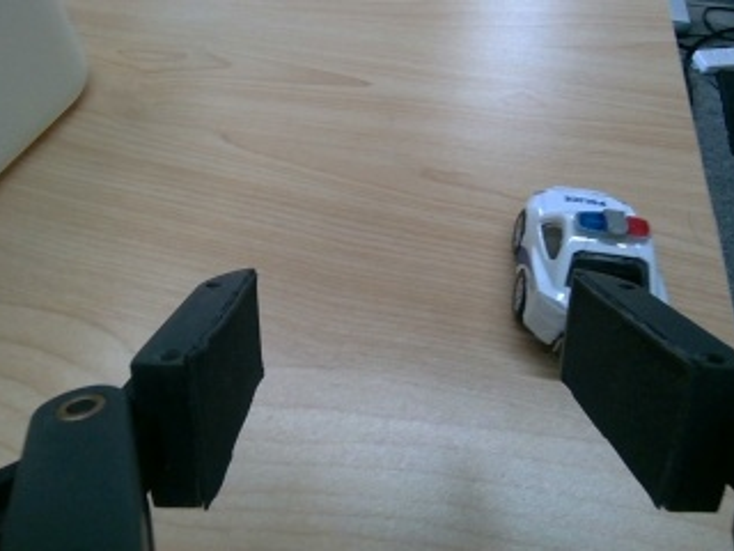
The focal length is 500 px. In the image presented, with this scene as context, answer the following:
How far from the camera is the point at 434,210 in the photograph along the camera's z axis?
0.198 meters

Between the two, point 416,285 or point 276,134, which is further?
point 276,134

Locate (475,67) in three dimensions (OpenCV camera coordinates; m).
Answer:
(0.055, -0.104, 0.248)

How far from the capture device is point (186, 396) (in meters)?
0.068

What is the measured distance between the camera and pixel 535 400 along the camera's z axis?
0.508 ft

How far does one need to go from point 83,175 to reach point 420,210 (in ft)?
0.464

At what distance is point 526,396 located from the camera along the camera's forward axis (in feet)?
0.511

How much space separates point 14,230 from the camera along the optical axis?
0.192 m

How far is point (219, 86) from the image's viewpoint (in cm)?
24.1

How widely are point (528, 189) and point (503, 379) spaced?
85 mm

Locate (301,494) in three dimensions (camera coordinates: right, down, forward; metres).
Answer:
(-0.018, 0.062, 0.140)

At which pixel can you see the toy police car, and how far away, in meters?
[581, 260], 0.146 meters

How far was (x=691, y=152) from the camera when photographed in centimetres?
21.6

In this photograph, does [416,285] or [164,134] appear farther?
[164,134]

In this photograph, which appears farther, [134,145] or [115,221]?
[134,145]

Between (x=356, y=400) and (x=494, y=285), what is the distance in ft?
0.211

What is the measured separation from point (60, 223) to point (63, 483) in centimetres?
17.0

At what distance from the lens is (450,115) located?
22.9 centimetres
